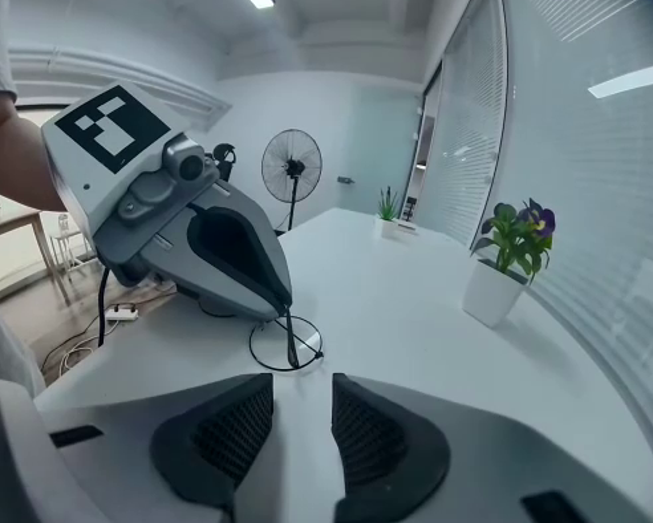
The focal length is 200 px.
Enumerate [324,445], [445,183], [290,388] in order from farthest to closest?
[445,183]
[290,388]
[324,445]

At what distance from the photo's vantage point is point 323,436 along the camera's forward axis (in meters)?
0.087

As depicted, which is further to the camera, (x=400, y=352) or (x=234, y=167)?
(x=234, y=167)

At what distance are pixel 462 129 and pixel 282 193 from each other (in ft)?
5.844

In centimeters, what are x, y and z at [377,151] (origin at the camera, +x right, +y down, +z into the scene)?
(68.7, -142.2, 246.8)

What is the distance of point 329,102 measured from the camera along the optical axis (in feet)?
7.722

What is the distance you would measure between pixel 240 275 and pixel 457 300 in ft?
0.970

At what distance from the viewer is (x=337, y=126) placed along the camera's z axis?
8.018 feet

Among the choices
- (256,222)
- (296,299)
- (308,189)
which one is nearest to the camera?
(256,222)

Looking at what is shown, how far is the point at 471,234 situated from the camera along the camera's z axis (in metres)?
0.749

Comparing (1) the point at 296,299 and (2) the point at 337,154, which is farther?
(2) the point at 337,154

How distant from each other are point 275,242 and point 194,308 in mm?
100

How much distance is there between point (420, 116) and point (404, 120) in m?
0.216

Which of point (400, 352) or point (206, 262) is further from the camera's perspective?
point (400, 352)

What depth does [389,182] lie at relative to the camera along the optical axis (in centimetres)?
257.3

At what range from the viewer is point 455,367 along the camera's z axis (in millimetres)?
150

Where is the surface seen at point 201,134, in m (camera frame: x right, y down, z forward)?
(-1.994, -2.154, 2.651)

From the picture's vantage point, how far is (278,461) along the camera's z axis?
0.227ft

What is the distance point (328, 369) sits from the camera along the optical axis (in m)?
0.131

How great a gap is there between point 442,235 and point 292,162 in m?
1.719

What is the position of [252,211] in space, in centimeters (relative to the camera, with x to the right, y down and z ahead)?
(-5.8, -4.1, 15.2)

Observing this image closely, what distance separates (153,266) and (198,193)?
6.3cm

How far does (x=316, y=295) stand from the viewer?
0.728ft
